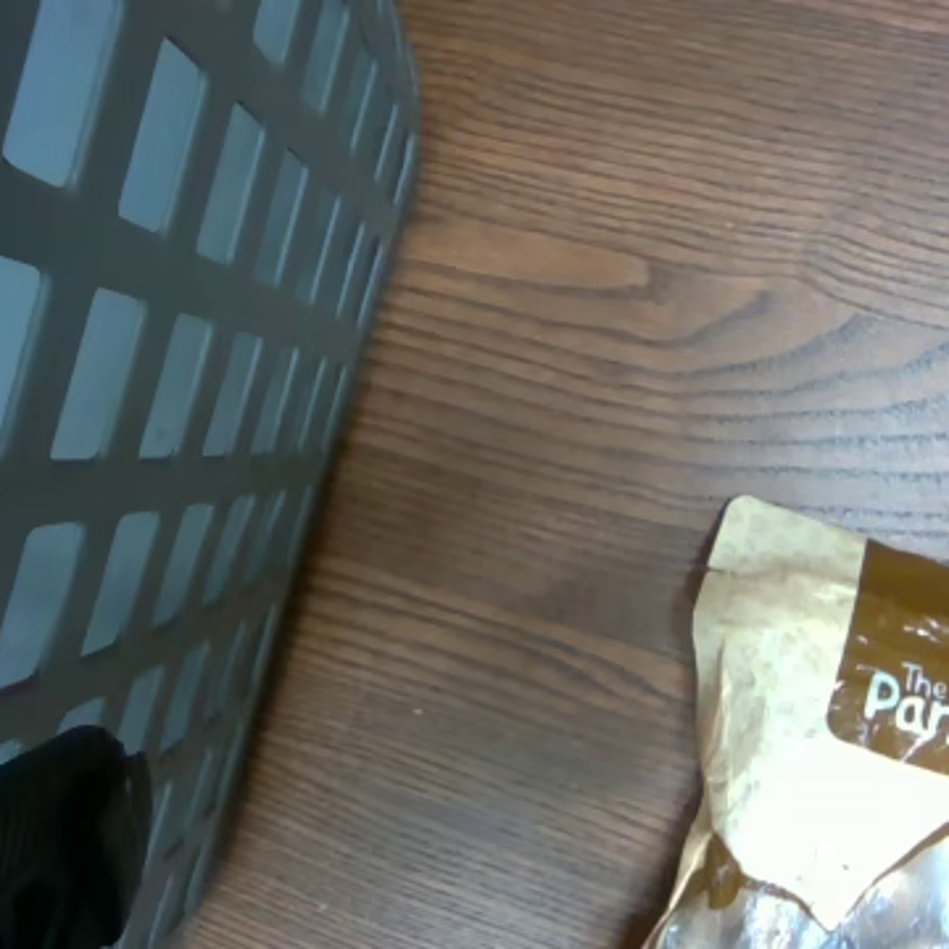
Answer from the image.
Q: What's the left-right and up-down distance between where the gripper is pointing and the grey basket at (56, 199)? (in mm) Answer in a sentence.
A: To line the gripper up with the grey basket, it should move 63 mm to the left and 56 mm up.
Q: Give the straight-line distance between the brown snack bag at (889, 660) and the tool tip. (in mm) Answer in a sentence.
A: The brown snack bag is located 177 mm from the end effector's fingertips.
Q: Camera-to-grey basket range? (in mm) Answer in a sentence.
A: The distance from the camera to the grey basket is 112 mm.
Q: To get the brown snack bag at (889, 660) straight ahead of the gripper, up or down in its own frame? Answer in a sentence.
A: In the tool frame, the vertical direction toward the brown snack bag at (889, 660) is down.
